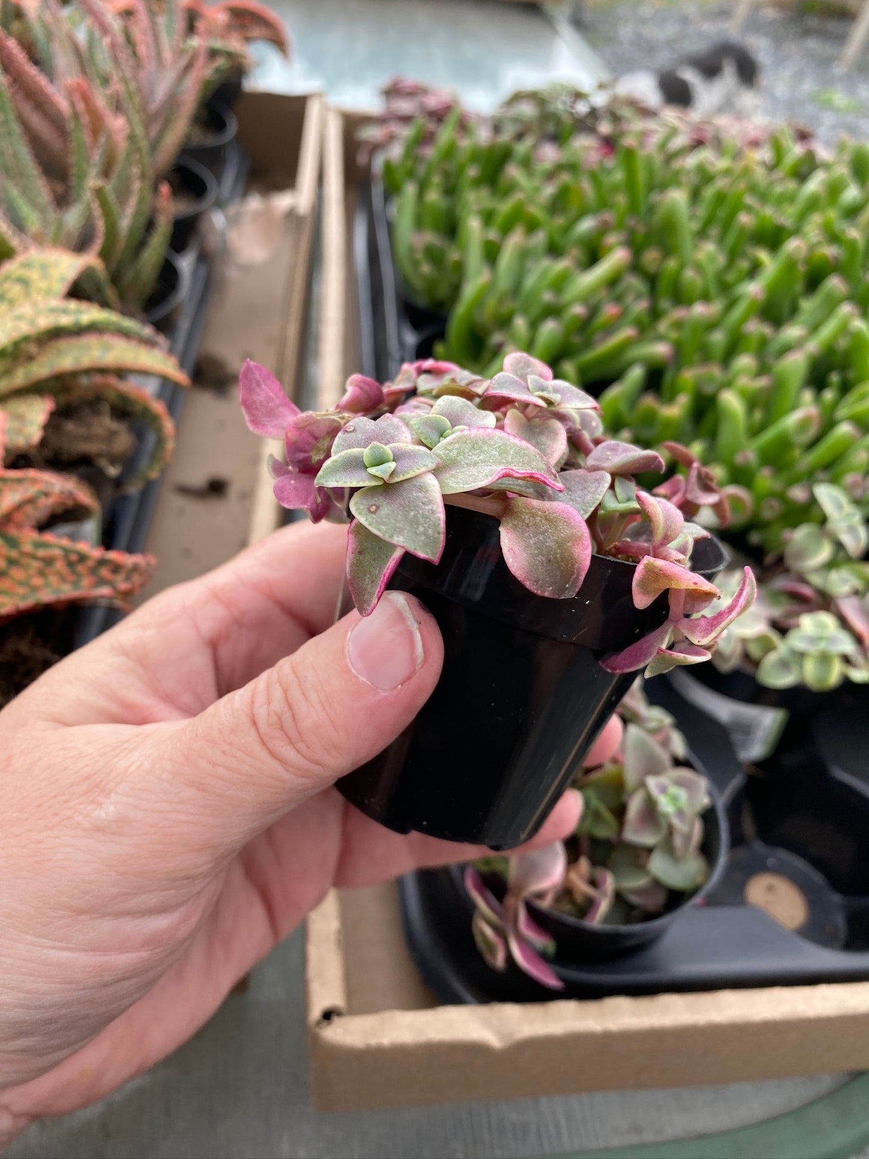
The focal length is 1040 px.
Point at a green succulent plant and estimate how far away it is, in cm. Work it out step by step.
Position in the image: (606, 851)
Opposite edges: (490, 965), (685, 767)
Size in the image = sqrt((685 - 490)**2 + (965 - 767)**2) = 278 px
Physical size ~ 6.7 cm
Distance from the camera = focal length * physical size / size in the image = 1040 * 6.7 / 278 = 25.1 cm
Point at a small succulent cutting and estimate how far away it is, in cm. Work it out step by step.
Position in the image: (502, 479)
Opposite edges: (241, 396), (752, 583)
Size in the image = sqrt((752 - 241)**2 + (583 - 396)**2) = 544 px
Physical size ~ 8.7 cm
Distance from the camera = focal length * physical size / size in the image = 1040 * 8.7 / 544 = 16.6 cm
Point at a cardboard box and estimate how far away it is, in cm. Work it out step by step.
Position in the image: (237, 336)
Opposite edges: (192, 576), (300, 96)
Size in the image = sqrt((300 - 192)**2 + (576 - 96)**2) = 492 px
Physical size ~ 18.8 cm
Distance from the camera = focal length * physical size / size in the image = 1040 * 18.8 / 492 = 39.7 cm
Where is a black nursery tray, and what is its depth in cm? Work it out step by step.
Position in the image: (187, 351)
Opposite edges: (79, 647), (239, 146)
Size in the image = sqrt((239 - 79)**2 + (647 - 146)**2) = 526 px
Physical size ~ 17.8 cm
Distance from the camera = focal length * physical size / size in the image = 1040 * 17.8 / 526 = 35.2 cm
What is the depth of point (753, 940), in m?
0.261
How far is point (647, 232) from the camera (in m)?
0.371
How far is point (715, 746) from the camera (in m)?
0.306
